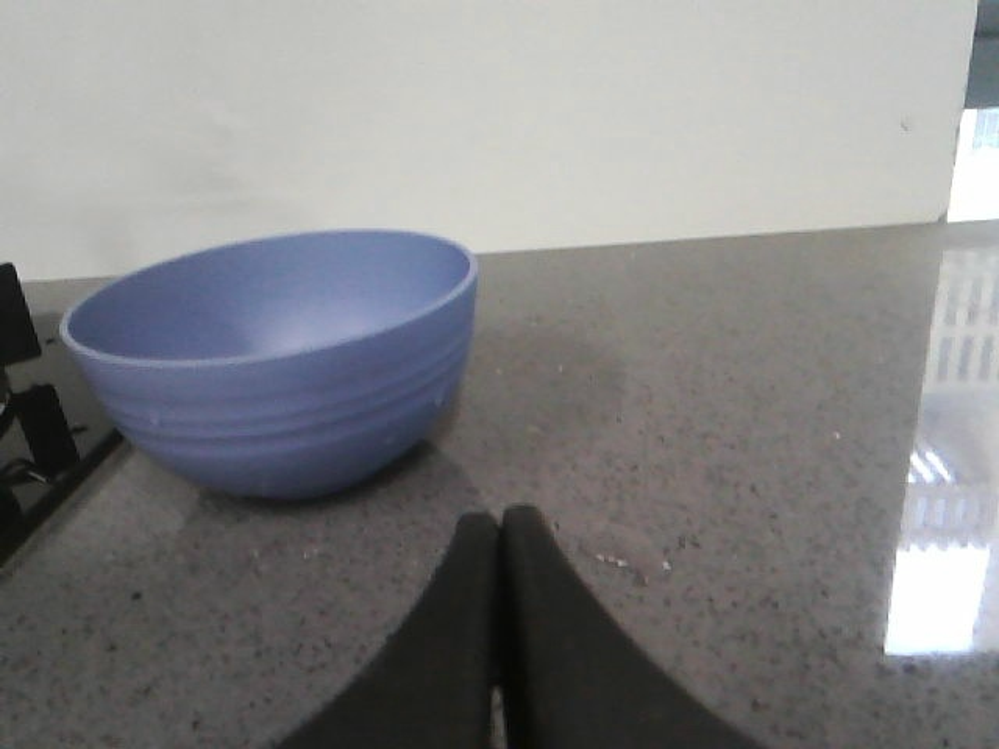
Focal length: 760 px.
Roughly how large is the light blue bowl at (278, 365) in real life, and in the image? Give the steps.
Physical span: about 12.2 cm
Edge pixels: (95, 392), (468, 345)
Span in the image = sqrt((468 - 95)^2 + (392 - 345)^2) = 376 px
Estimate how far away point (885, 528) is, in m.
0.248
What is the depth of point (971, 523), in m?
0.248
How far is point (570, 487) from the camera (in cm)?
28.1
